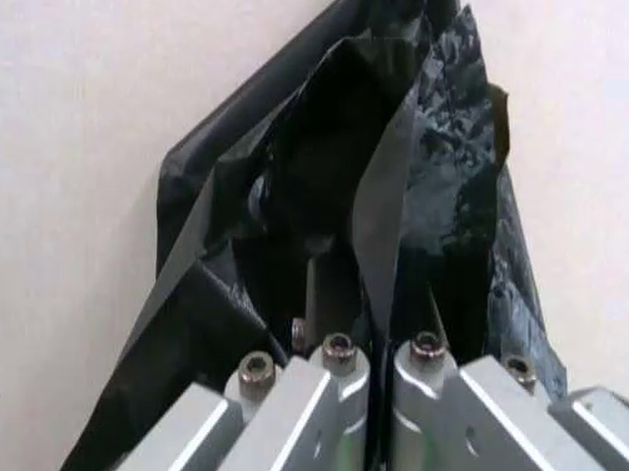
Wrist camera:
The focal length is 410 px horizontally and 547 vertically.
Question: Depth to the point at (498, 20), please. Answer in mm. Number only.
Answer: 292

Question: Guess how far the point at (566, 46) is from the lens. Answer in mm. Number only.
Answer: 311

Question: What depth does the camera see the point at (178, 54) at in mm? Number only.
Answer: 244

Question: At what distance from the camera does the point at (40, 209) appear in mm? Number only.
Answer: 253

